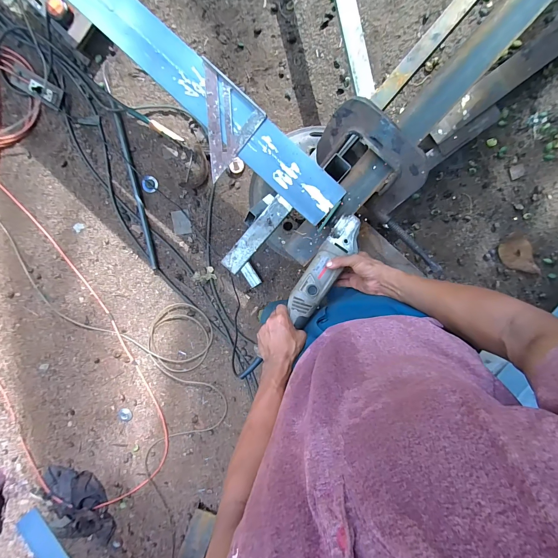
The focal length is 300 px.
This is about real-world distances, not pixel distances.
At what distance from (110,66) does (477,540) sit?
179.6 cm

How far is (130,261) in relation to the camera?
144.5cm

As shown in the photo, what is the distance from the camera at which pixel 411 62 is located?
2.804 ft

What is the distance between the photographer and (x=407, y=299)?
0.507m

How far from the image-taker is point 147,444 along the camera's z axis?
5.274 feet

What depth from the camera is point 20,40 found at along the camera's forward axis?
1.333 meters

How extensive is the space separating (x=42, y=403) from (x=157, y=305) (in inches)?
34.50

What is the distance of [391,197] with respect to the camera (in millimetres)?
720

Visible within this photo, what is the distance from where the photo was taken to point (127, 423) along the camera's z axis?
160.0 cm

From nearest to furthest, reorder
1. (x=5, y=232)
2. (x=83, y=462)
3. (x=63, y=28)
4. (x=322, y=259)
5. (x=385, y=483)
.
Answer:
1. (x=385, y=483)
2. (x=322, y=259)
3. (x=63, y=28)
4. (x=5, y=232)
5. (x=83, y=462)

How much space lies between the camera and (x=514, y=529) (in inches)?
5.77

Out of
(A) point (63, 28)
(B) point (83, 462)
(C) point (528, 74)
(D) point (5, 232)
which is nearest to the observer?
(C) point (528, 74)

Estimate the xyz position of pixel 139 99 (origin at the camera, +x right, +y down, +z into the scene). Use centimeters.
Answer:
(-62.4, -80.1, 134.1)

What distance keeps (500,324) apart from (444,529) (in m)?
0.282

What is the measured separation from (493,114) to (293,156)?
101.1 centimetres

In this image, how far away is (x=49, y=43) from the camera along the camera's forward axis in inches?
51.51

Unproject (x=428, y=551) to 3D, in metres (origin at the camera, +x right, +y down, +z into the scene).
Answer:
(0.073, 0.133, 0.146)

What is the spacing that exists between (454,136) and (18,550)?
322.7 cm

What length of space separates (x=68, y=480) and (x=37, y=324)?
0.885 m

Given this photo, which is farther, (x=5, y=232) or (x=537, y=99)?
(x=5, y=232)

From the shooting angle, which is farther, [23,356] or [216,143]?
[23,356]

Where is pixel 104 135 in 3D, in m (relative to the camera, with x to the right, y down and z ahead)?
(-0.792, -0.651, 1.363)

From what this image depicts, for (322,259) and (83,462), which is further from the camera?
(83,462)
